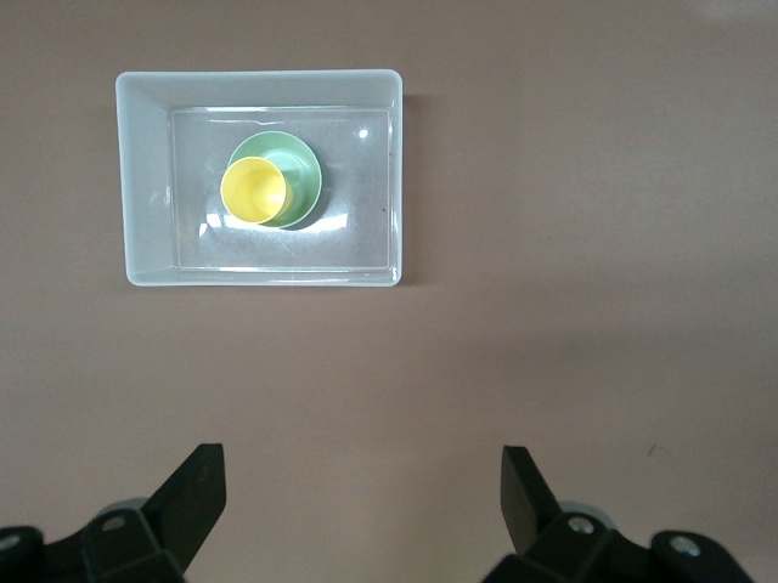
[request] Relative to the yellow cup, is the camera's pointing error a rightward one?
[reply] yes
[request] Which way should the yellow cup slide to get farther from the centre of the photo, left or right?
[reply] left
